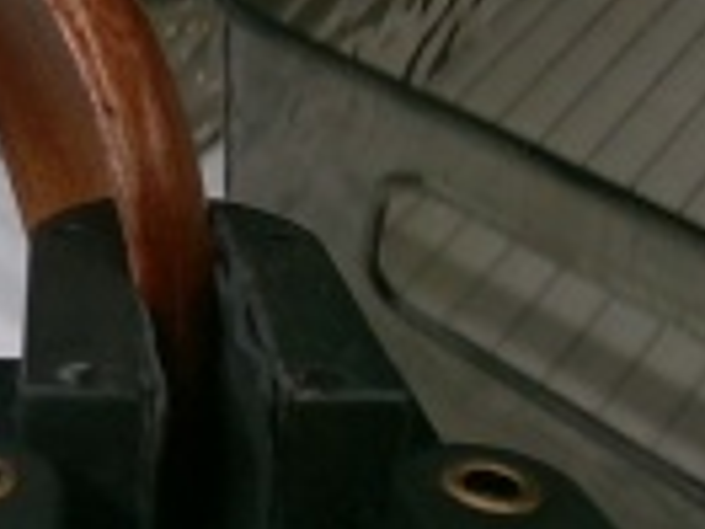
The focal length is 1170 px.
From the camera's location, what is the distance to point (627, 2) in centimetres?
29.5

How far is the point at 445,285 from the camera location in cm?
24.2

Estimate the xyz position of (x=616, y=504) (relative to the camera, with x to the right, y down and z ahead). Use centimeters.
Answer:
(3.9, 3.7, 20.1)

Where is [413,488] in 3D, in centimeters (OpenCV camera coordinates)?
(0.3, 1.3, 7.2)

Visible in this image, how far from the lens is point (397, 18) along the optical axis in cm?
24.3

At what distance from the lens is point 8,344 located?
0.737ft

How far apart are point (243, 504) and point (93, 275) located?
0.02m

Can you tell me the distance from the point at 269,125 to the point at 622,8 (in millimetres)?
137

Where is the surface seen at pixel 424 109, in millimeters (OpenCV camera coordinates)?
(9, -21, 165)

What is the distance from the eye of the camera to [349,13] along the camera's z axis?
222 millimetres

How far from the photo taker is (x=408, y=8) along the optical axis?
243 millimetres

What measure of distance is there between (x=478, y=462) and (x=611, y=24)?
231 millimetres

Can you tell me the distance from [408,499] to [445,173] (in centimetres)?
10.2

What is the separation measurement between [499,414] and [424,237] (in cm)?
5.6

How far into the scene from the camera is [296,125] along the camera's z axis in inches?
7.15

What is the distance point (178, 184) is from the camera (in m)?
0.09

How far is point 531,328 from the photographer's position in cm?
23.6
